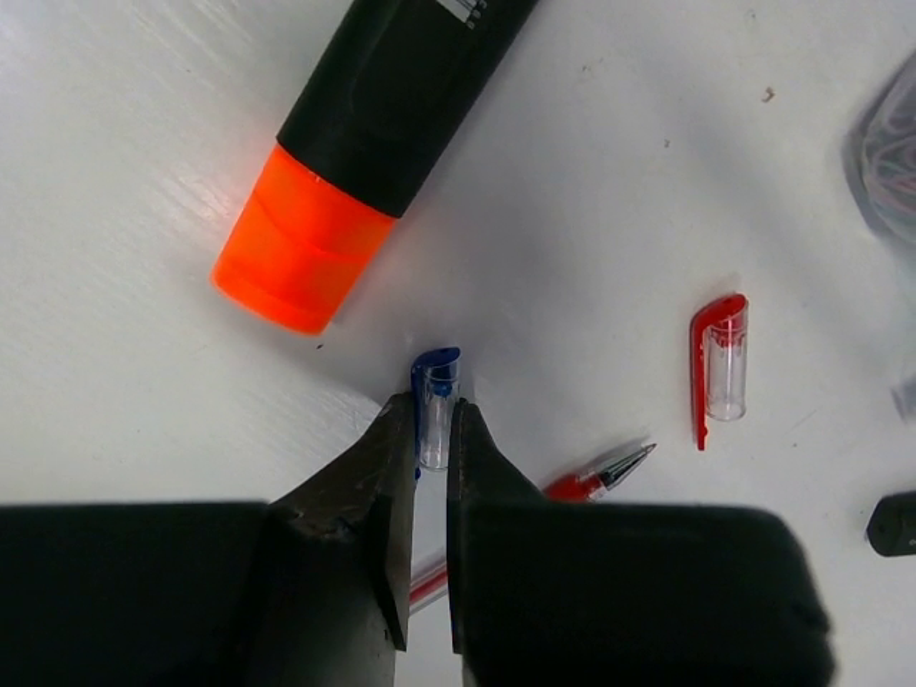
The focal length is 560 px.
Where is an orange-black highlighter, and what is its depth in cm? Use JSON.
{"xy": [387, 100], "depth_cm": 9.7}
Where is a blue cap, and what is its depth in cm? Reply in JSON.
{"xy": [434, 387], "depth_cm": 14.1}
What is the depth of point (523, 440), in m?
0.161
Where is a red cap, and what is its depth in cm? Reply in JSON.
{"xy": [719, 365], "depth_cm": 15.0}
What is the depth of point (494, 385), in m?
0.150
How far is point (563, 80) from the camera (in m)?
0.112
